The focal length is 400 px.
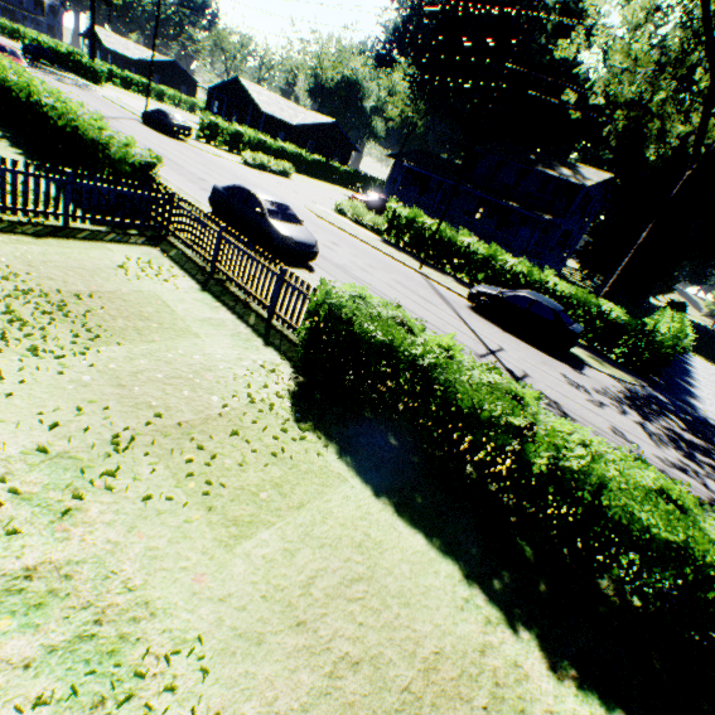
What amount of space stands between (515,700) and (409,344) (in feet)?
14.4

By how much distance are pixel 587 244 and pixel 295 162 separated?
119 ft

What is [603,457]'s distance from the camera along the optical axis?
544 centimetres

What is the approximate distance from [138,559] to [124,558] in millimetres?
119

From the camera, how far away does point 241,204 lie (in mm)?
14140

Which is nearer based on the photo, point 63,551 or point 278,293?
point 63,551

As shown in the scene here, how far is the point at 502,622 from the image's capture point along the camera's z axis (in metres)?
4.65

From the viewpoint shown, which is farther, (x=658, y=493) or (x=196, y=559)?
(x=658, y=493)

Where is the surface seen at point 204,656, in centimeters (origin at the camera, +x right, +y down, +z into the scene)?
(-125, 244, 333)

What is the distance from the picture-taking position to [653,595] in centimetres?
473

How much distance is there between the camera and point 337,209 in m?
27.9

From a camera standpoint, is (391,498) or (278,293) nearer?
(391,498)

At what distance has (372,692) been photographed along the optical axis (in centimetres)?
356

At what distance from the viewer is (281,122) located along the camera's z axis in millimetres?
48858

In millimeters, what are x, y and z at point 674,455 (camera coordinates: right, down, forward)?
(8840, 2728, 11252)

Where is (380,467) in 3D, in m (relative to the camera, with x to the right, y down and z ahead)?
(0.35, 1.68, 6.24)

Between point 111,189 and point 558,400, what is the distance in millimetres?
13277

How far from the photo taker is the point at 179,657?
3.28 m

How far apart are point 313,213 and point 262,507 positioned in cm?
2263

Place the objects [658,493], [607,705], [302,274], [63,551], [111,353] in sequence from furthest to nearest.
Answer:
[302,274] > [111,353] > [658,493] > [607,705] > [63,551]

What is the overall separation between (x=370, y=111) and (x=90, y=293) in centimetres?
8471

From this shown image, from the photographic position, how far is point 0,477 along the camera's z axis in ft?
12.9

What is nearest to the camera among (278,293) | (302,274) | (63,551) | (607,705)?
(63,551)
